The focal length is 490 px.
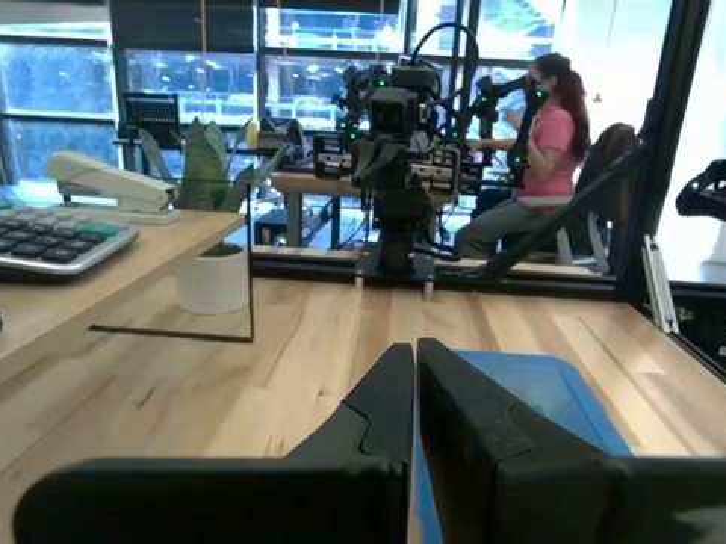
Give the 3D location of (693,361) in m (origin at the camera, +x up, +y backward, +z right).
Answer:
(-0.107, -0.572, 0.392)

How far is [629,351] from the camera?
591mm

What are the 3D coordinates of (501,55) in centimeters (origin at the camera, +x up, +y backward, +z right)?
(162.9, -367.1, 104.0)

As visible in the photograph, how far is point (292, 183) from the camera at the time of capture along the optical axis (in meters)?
2.15

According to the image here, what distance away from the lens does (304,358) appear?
536mm

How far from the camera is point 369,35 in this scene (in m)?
3.54

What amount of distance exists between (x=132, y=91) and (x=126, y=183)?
3.82 m

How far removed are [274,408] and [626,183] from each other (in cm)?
60.5

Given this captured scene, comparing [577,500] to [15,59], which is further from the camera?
[15,59]

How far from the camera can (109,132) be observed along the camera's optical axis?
12.341 feet

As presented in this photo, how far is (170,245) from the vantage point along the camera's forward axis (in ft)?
1.28

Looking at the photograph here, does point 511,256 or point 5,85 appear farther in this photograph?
point 5,85

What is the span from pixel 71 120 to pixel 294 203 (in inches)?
103.65

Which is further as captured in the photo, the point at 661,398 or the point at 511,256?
the point at 511,256

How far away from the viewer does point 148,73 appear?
3.68 m

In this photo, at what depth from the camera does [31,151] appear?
383.1cm

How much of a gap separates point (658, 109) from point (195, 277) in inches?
26.45

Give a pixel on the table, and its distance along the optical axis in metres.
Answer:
(286,378), 0.494 metres
